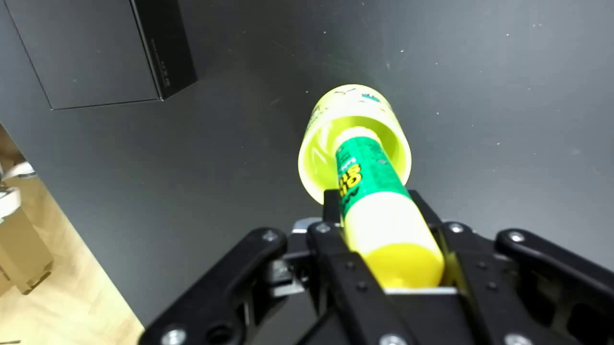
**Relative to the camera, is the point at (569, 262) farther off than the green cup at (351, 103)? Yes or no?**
No

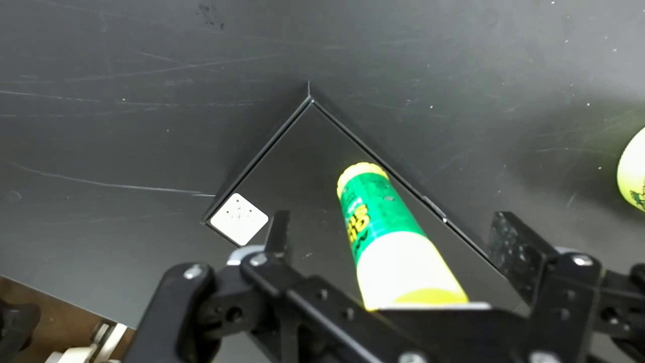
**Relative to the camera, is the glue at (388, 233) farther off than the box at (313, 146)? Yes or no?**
No

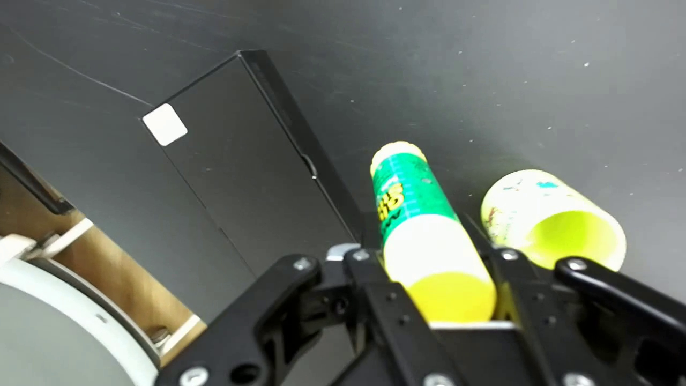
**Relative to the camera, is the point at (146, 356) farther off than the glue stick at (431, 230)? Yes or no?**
Yes

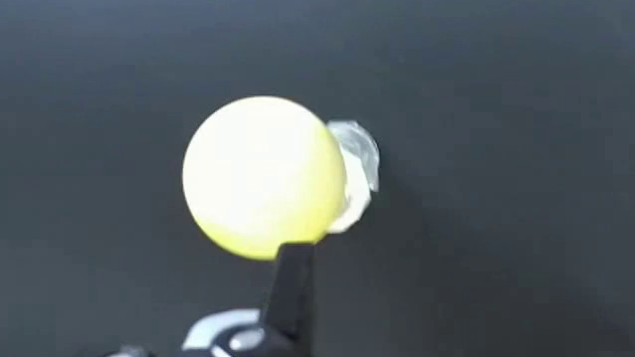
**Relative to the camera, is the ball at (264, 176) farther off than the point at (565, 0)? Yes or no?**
No

